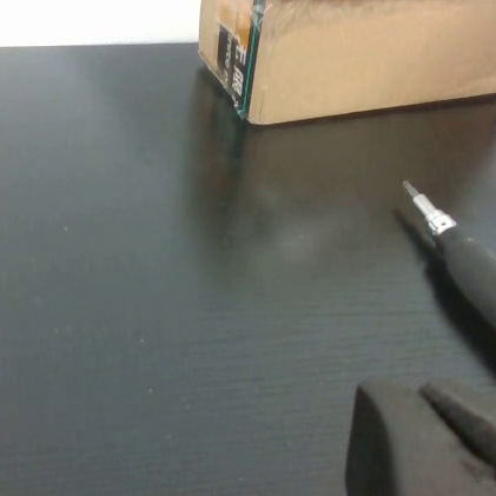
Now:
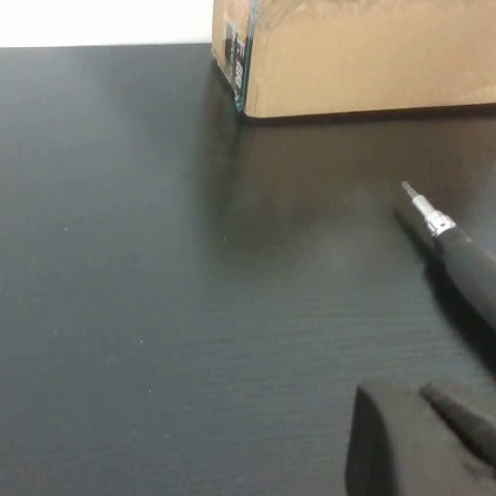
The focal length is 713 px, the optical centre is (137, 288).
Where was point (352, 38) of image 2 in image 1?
[350, 42]
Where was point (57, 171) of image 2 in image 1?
[54, 176]
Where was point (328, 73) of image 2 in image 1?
[325, 77]
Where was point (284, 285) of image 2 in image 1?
[280, 291]
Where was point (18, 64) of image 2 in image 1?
[16, 67]
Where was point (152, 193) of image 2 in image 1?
[149, 198]
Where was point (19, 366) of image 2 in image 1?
[15, 374]
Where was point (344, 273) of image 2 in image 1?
[340, 279]
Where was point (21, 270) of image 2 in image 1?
[18, 276]
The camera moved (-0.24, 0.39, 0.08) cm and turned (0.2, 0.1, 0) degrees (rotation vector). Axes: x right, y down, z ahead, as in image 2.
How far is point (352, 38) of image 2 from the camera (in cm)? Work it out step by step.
Match in image 1: (350, 42)
Lens distortion: small
Corrected for the turn = (350, 42) rotated by (-0.2, -0.1, 0) degrees = (348, 45)
Shift in y = 45 - 38 = 7 px, too small to triangulate
Depth ≈ 43.9 cm
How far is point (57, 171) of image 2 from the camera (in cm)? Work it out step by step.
Match in image 1: (54, 176)
Lens distortion: small
Corrected for the turn = (54, 176) rotated by (-0.2, -0.1, 0) degrees = (53, 179)
Shift in y = 179 - 171 = 8 px, too small to triangulate
Depth ≈ 41.5 cm
